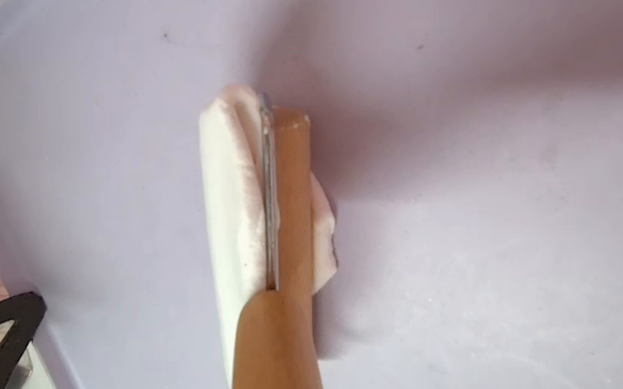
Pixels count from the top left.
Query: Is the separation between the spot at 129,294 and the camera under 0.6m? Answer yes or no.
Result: yes
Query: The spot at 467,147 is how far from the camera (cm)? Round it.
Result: 15
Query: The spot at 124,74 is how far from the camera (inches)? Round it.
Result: 8
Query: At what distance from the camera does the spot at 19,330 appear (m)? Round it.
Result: 0.28
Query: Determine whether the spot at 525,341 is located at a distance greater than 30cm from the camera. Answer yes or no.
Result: no
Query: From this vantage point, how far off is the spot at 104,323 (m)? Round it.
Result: 0.27
